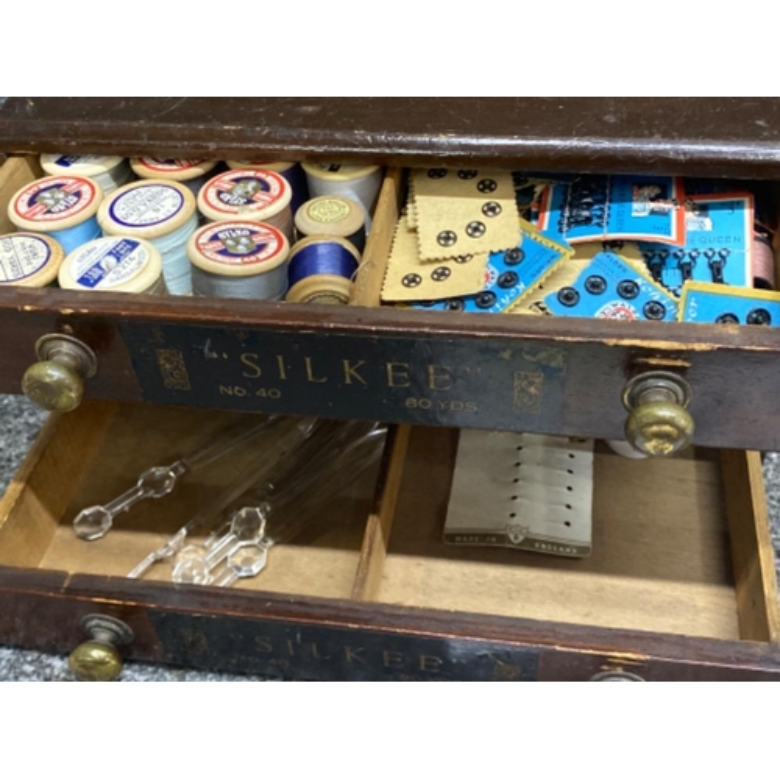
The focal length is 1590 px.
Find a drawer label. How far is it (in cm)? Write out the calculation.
Position in the image: (353, 376)
Edges: (134, 361), (562, 389)
Apparent size = √((562 - 134)² + (389 - 361)²) = 429 px
Actual size ≈ 11.7 cm
Distance = focal length · actual size / apparent size = 1590 · 11.7 / 429 = 43.4 cm
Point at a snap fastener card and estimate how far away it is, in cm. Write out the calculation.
Position in the image: (509, 275)
Edges: (415, 308), (559, 244)
Apparent size = √((559 - 415)² + (308 - 244)²) = 158 px
Actual size ≈ 4.7 cm
Distance = focal length · actual size / apparent size = 1590 · 4.7 / 158 = 47.3 cm
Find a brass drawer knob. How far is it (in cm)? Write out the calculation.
Position in the image: (659, 414)
Edges: (652, 372), (663, 456)
Apparent size = √((663 - 652)² + (456 - 372)²) = 85 px
Actual size ≈ 2.2 cm
Distance = focal length · actual size / apparent size = 1590 · 2.2 / 85 = 41.2 cm
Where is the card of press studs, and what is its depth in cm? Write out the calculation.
Position in the image: (521, 493)
Edges: (453, 485), (592, 501)
Apparent size = √((592 - 453)² + (501 - 485)²) = 140 px
Actual size ≈ 4.8 cm
Distance = focal length · actual size / apparent size = 1590 · 4.8 / 140 = 54.5 cm
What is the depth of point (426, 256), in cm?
46.7
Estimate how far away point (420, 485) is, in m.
0.548
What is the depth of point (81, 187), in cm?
48.0
